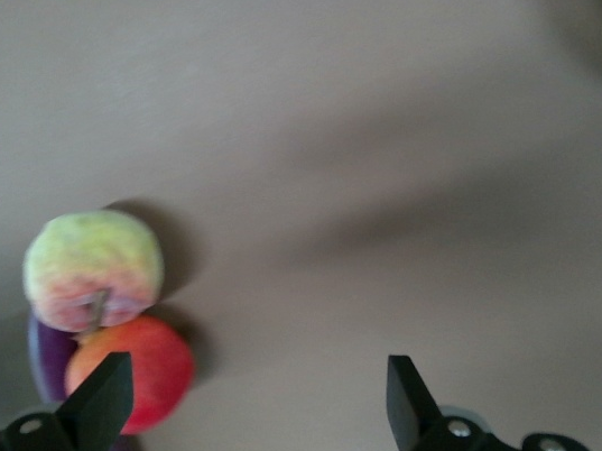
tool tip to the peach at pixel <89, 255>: 0.139 m.
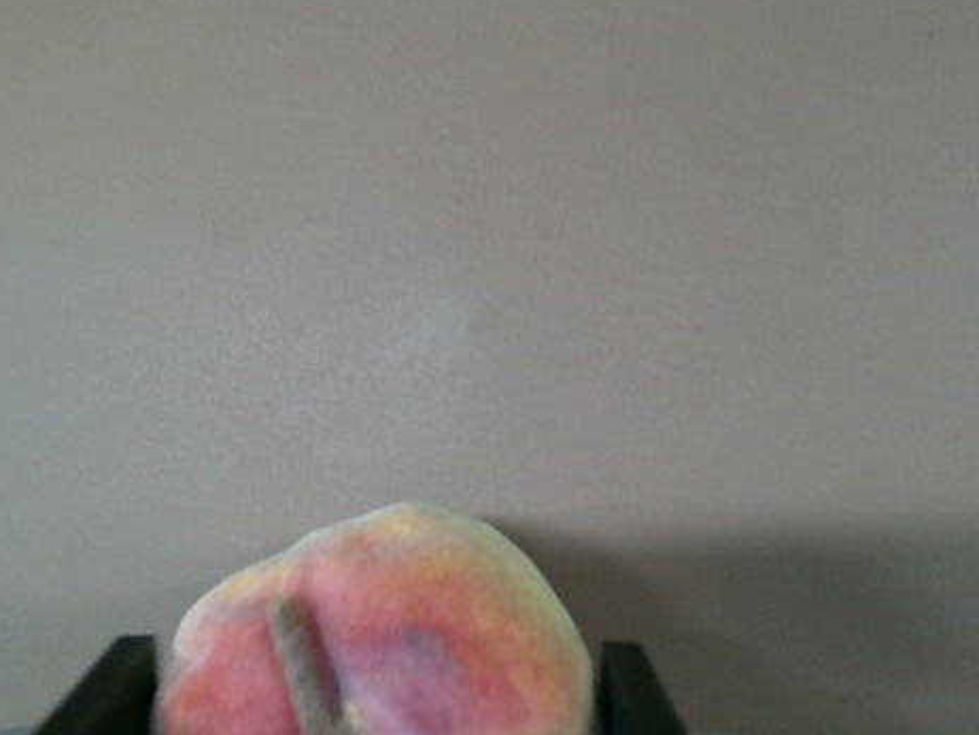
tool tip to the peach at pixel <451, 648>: 0.042 m.
